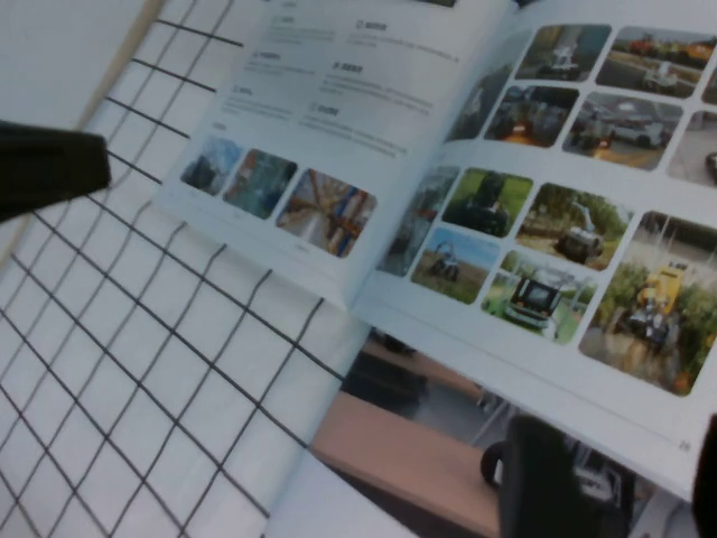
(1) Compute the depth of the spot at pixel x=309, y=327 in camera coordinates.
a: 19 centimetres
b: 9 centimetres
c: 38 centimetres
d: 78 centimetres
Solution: c: 38 centimetres
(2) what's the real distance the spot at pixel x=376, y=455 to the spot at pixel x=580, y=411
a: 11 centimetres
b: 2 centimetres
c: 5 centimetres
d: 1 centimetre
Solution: a: 11 centimetres
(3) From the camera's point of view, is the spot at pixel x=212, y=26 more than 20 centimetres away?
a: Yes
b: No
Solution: a: Yes
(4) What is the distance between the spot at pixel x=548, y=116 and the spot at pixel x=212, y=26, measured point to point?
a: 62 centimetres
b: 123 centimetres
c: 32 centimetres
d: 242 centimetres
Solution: c: 32 centimetres
